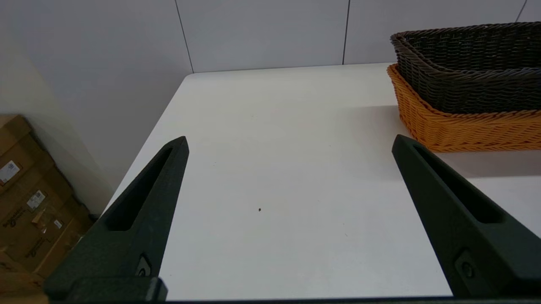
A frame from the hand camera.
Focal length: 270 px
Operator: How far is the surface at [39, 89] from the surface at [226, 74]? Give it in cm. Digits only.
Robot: 50.6
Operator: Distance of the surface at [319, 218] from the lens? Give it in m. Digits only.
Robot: 0.349
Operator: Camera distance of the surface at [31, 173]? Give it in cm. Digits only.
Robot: 82.2
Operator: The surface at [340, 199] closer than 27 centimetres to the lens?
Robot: No
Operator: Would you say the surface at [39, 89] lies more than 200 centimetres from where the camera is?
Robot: No
